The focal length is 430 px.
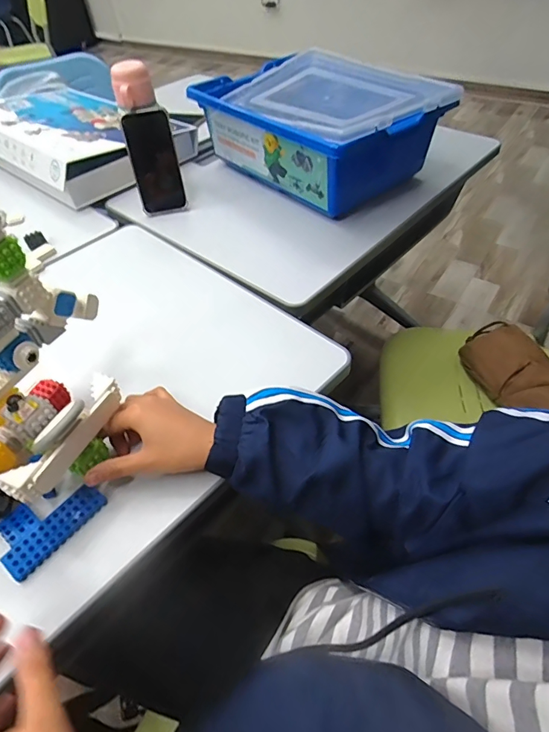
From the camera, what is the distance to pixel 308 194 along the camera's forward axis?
722 mm

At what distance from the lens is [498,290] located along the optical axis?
4.898 ft

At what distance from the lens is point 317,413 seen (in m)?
0.44

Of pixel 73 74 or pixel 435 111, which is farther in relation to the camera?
pixel 73 74

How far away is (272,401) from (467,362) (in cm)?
52.2

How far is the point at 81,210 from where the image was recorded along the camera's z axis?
79.2 centimetres

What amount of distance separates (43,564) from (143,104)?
67.9 cm

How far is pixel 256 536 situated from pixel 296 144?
59.5 cm

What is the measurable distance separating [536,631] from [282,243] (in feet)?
2.13

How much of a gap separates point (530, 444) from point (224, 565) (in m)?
0.42

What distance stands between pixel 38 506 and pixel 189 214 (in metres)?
0.55

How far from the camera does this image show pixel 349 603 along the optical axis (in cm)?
41.2

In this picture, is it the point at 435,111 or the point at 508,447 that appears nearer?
the point at 508,447

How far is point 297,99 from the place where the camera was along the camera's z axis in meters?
0.77

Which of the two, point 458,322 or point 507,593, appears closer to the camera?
point 507,593

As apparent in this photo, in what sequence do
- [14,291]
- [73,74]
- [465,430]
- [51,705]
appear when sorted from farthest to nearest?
[73,74] > [465,430] > [14,291] > [51,705]

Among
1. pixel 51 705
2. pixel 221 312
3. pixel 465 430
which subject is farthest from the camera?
pixel 221 312

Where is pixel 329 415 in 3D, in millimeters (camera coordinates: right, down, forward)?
(58, 52, 451)

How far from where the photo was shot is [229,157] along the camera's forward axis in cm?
84.3

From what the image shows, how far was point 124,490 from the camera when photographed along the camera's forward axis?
43.4 centimetres

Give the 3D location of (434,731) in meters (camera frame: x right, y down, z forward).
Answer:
(0.081, 0.187, 0.219)

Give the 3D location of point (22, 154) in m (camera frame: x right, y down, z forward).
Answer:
(-0.486, -0.408, 0.825)

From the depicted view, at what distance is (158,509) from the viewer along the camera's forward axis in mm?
425
